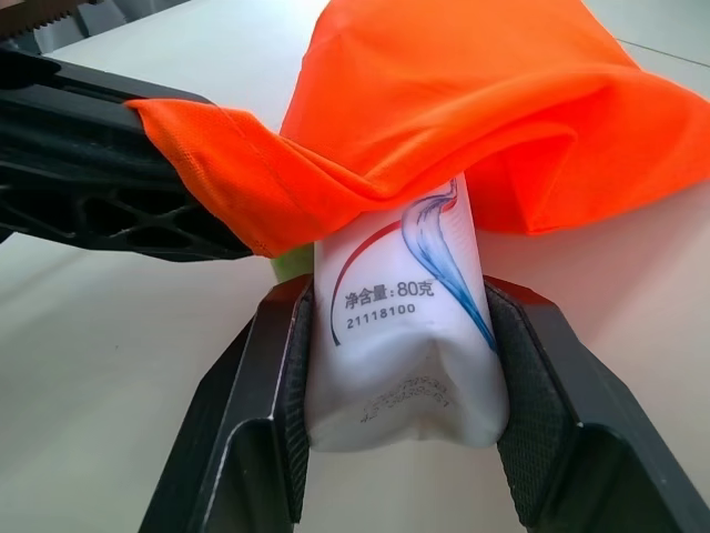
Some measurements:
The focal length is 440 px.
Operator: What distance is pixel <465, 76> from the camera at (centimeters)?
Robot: approx. 9.4 cm
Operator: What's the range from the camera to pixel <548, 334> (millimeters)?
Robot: approx. 66 mm
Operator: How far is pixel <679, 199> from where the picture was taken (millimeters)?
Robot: approx. 154 mm
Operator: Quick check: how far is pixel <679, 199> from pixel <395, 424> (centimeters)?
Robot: approx. 14.5 cm
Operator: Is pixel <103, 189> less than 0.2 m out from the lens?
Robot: yes
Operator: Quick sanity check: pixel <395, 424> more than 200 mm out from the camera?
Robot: no
